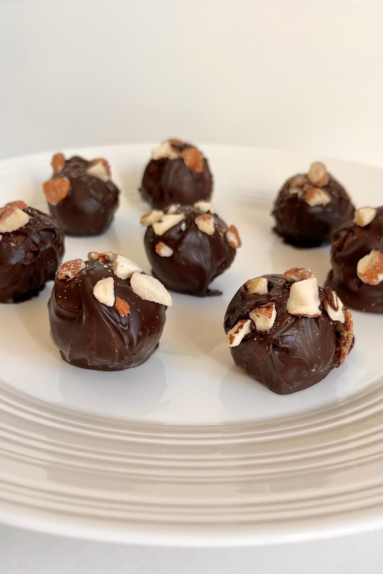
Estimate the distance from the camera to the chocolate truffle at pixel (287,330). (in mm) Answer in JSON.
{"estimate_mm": 199}
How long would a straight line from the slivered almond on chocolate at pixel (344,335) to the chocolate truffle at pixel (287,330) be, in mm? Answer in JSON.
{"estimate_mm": 17}
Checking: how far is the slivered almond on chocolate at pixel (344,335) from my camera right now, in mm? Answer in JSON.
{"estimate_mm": 207}
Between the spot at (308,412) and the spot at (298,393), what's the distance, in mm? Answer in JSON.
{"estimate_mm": 7}
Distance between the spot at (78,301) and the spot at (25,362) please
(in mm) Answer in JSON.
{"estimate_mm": 26}
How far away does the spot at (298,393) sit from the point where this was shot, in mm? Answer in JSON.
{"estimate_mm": 207}
